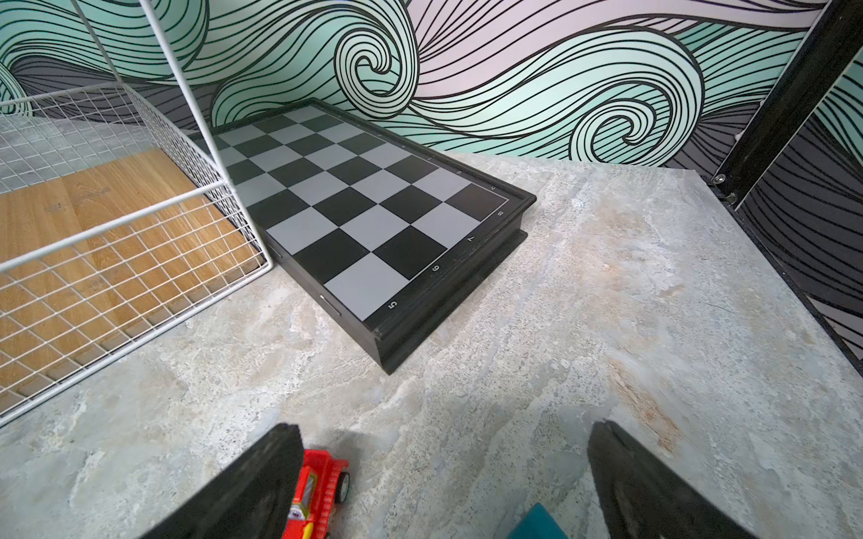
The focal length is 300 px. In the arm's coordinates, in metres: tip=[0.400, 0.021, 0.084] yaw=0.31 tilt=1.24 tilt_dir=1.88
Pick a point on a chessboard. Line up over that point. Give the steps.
Chessboard: pixel (375, 218)
Spot straight below the gripper: (436, 499)
Gap right in the image: about -0.053 m
Gap up in the image: about 0.178 m
Image right, in the arm's axes = (cos(yaw), sin(yaw)) = (cos(0.31), sin(0.31)) = (0.952, 0.305)
Image up, in the arm's axes = (-sin(yaw), cos(yaw)) = (-0.305, 0.952)
Move = gap right * image right + gap up * image up = -0.053 * (0.952, 0.305) + 0.178 * (-0.305, 0.952) = (-0.105, 0.153) m
Goal = tip + move = (0.400, 0.021) + (-0.105, 0.153) = (0.295, 0.174) m
Distance to move = sqrt((-0.105)^2 + 0.153^2) = 0.186 m
Lined up to begin with (within 0.02 m)? 0.186 >= 0.02, so no
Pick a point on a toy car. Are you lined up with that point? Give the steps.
Toy car: pixel (325, 479)
Spot straight below the gripper: (436, 499)
Gap right in the image: about -0.055 m
Gap up in the image: about 0.003 m
Image right, in the arm's axes = (cos(yaw), sin(yaw)) = (cos(0.31), sin(0.31)) = (0.952, 0.305)
Image up, in the arm's axes = (-sin(yaw), cos(yaw)) = (-0.305, 0.952)
Move = gap right * image right + gap up * image up = -0.055 * (0.952, 0.305) + 0.003 * (-0.305, 0.952) = (-0.053, -0.014) m
Goal = tip + move = (0.400, 0.021) + (-0.053, -0.014) = (0.347, 0.007) m
Distance to move = sqrt((-0.053)^2 + (-0.014)^2) = 0.055 m
Lined up (within 0.02 m)? 0.055 >= 0.02, so no
